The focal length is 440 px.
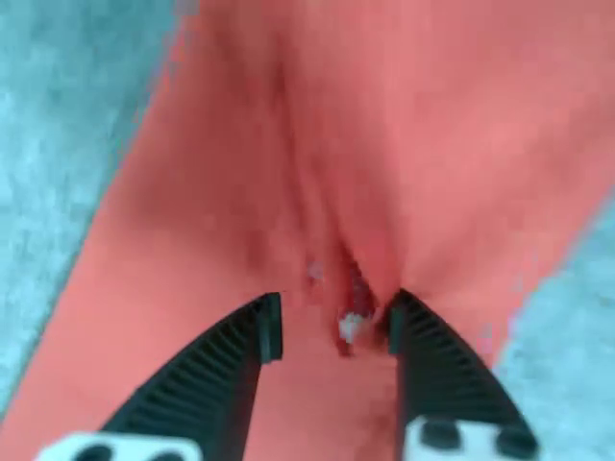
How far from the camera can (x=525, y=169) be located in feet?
0.429

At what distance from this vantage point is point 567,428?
0.173 metres

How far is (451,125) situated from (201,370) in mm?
97

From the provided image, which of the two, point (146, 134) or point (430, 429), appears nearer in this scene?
point (430, 429)

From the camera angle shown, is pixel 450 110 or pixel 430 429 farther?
pixel 450 110

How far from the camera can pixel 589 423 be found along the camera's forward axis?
0.171 meters

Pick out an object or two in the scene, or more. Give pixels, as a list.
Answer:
- red shirt (289, 144)

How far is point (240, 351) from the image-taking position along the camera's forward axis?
104mm

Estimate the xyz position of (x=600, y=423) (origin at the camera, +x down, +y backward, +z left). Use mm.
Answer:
(78, -171, -119)

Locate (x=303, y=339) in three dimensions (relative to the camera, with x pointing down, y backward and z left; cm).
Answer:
(3.9, -14.9, -0.1)

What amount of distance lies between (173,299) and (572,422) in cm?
16.2

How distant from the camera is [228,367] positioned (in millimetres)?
99

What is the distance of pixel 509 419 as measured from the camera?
8.1 cm

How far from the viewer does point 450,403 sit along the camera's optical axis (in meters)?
0.085

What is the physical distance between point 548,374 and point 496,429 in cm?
9.9

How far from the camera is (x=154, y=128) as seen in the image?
13.7cm

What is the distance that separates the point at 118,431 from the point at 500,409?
0.233 feet
